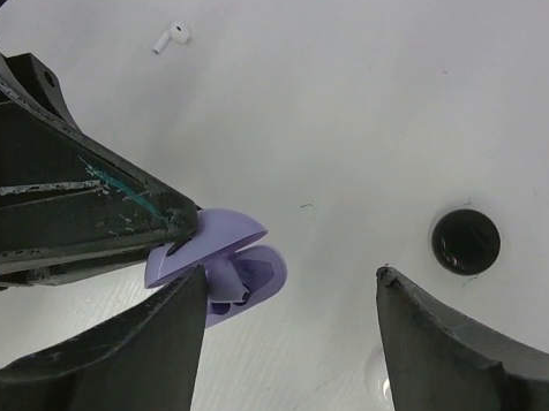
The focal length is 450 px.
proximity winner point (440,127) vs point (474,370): Point (474,370)
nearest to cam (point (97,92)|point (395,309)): Point (395,309)
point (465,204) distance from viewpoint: 13.4 inches
